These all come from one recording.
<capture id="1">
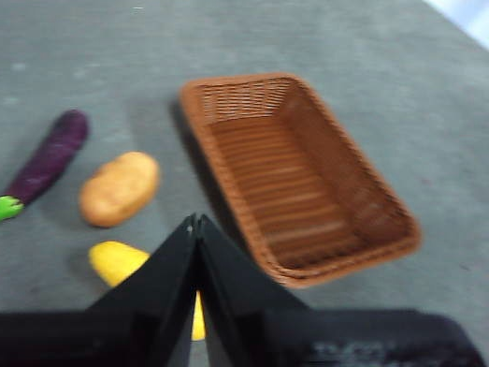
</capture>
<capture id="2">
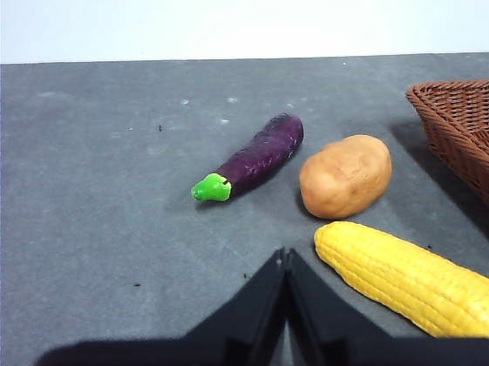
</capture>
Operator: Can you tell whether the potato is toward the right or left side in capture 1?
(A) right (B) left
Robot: (B)
